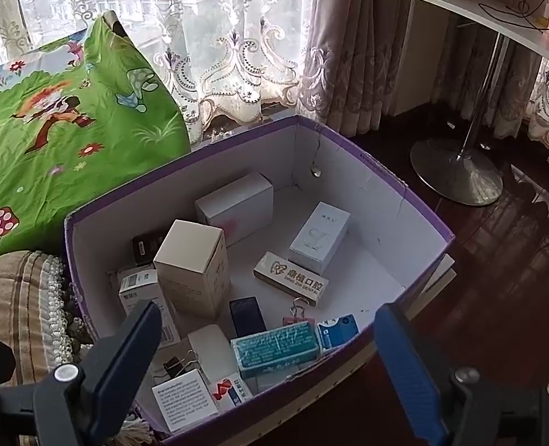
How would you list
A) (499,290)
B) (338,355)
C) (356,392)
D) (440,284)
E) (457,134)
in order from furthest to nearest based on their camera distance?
(457,134), (499,290), (356,392), (440,284), (338,355)

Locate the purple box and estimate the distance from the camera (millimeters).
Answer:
[402, 201], 330 millimeters

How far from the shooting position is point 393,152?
133.3 centimetres

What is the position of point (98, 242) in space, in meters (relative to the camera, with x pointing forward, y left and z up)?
(0.333, 0.190, -0.022)

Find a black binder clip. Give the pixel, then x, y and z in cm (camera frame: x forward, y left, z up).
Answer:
(177, 364), at (29.8, 9.2, -13.6)

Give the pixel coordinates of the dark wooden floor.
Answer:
(512, 284)

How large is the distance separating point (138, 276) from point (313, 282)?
18.1cm

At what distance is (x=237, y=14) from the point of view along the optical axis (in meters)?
0.884

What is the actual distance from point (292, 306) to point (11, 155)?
1.482ft

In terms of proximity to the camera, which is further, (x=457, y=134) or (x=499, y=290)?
(x=457, y=134)

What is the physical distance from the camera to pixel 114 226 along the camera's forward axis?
1.111 feet

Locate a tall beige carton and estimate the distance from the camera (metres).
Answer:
(192,268), 0.281 metres

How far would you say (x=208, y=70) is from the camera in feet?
3.313

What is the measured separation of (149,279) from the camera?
297 mm

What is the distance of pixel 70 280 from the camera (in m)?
0.279

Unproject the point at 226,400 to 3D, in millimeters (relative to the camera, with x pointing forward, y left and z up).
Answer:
(260, 40, -151)

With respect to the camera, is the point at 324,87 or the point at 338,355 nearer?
the point at 338,355

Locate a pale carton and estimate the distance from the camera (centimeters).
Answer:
[319,237], 37.9 centimeters

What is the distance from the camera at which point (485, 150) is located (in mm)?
1387

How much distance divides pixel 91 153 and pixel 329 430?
2.402 feet

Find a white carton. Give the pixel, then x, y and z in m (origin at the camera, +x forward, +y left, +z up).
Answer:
(236,200), at (0.375, 0.042, 0.025)

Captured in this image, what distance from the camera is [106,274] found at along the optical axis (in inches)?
14.01

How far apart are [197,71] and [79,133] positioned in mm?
672
